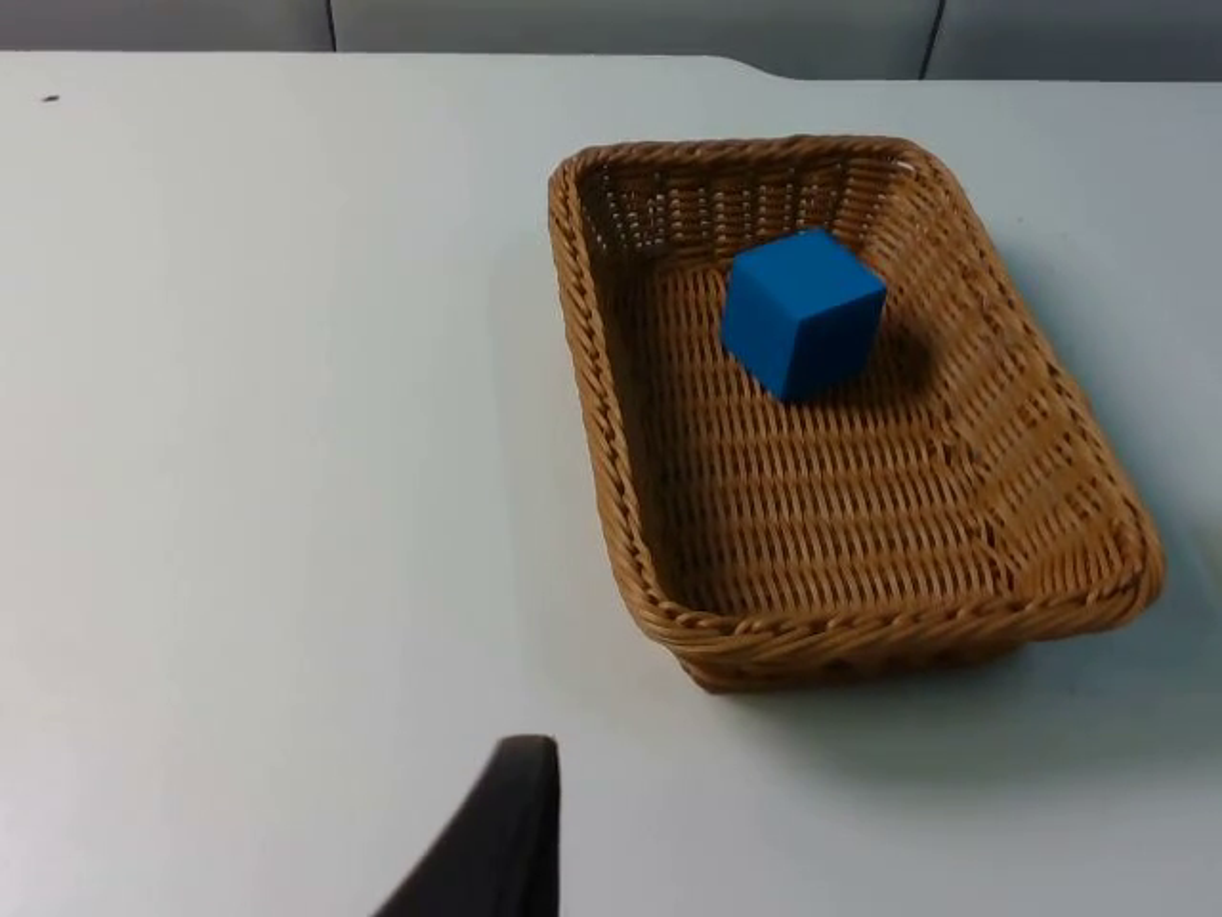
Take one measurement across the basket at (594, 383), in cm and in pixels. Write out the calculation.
Physical span: about 19.9 cm
Opposite edges: (589, 440), (1054, 353)
Apparent span = sqrt((1054 - 589)^2 + (440 - 353)^2) = 473 px
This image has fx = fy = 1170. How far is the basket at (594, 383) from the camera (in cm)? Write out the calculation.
Depth = focal length * physical span / apparent span = 1170 * 19.9 / 473 = 49.2 cm
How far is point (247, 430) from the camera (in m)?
0.529
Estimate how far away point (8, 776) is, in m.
0.418
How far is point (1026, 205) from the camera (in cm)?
67.5
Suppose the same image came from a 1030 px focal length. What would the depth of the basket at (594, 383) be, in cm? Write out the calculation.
Depth = focal length * physical span / apparent span = 1030 * 19.9 / 473 = 43.3 cm
